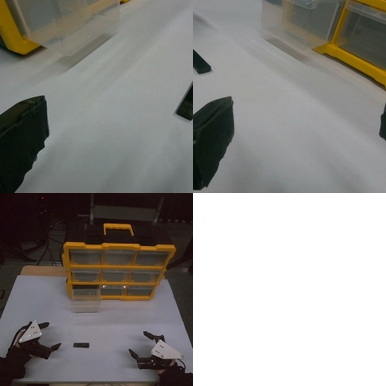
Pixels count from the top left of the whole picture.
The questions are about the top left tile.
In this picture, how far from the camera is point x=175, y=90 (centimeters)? Maybe 18.7 cm.
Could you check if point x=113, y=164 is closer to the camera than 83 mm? No.
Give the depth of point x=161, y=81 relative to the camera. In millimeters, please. Around 199 mm.
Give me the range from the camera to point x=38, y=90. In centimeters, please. 20.9 cm.
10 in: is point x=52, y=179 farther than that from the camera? No.
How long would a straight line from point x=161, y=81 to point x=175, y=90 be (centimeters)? approx 2.0 cm
